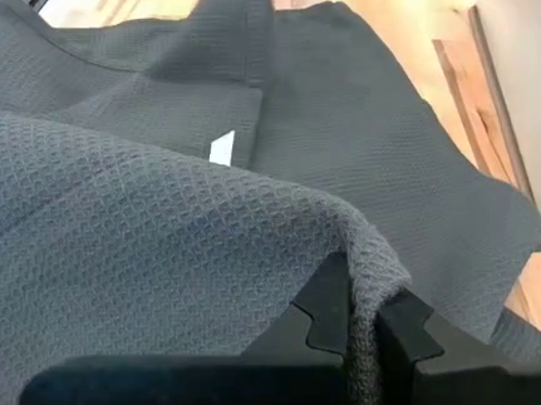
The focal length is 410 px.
### Quick one: depth of the point at (385, 390)? A rough figure will do. Write numbers in words.
Seven centimetres

### Which is farther out, the point at (441, 153) or the point at (370, 73)?
The point at (370, 73)

### Along the viewing direction, how far away is the point at (192, 53)? A rough figure will do. Write numbers in words.
Thirty centimetres

### Which has more distance from the camera: the point at (167, 383) or the point at (536, 146)?
The point at (536, 146)

### Is the point at (363, 262) nearer than 15 centimetres to the camera or not? Answer yes or no.
Yes

### How far is it from the point at (370, 73) over to the point at (167, 383)? A rough figure will do. Write numbers in words.
Thirty-two centimetres

